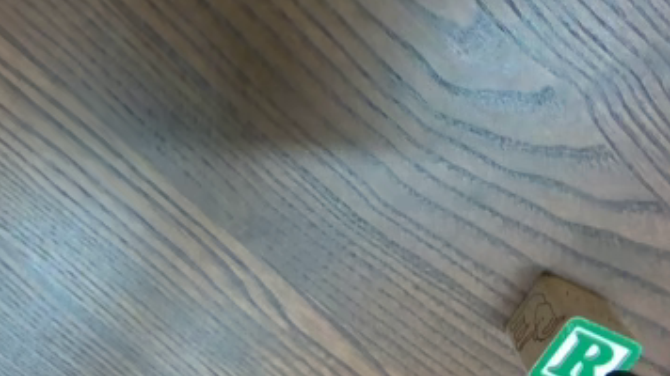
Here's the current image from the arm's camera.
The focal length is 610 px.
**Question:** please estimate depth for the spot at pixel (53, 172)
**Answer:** Roughly 22.9 centimetres

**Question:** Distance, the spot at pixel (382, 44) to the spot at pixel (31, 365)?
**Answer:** Roughly 20.7 centimetres

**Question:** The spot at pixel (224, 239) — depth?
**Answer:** Roughly 24.2 centimetres

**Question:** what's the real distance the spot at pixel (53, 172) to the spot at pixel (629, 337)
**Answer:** Roughly 22.4 centimetres

